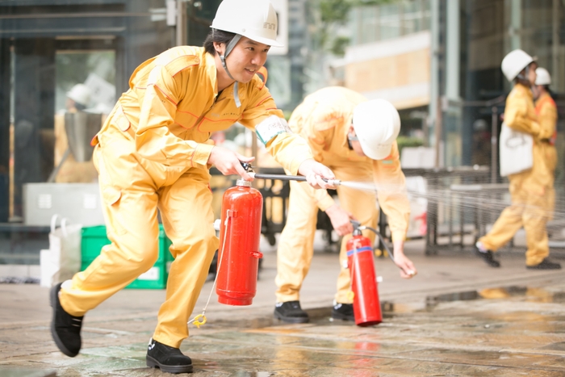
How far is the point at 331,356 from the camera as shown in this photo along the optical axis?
780 centimetres

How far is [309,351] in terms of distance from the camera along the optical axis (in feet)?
26.5

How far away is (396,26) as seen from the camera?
44607 millimetres

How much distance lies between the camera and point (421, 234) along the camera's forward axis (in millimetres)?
19743

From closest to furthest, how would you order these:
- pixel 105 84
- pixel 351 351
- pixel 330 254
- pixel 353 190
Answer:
1. pixel 351 351
2. pixel 353 190
3. pixel 105 84
4. pixel 330 254

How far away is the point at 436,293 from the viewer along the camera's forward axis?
1284cm

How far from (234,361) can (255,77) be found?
4.52 feet

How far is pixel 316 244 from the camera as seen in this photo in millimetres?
22211

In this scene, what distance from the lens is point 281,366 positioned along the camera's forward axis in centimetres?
731

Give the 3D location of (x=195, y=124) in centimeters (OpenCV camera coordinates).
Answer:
(-41, -30, 733)

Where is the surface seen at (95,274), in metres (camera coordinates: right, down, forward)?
(-0.80, 0.37, 6.68)

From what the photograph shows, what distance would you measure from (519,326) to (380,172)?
1299 mm

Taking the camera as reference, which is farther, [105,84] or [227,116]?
[105,84]

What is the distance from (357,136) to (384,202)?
791 millimetres

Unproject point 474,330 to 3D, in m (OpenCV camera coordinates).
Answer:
(1.14, 0.85, 9.33)

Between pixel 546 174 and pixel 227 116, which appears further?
pixel 546 174

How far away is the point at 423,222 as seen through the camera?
65.2 feet

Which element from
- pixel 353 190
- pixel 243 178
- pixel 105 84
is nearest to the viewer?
pixel 243 178

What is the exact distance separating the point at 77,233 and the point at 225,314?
2319mm

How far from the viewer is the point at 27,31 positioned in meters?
14.2

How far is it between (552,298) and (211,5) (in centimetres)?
461

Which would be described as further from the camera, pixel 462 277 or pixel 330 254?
pixel 330 254

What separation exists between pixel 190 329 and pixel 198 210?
276 cm
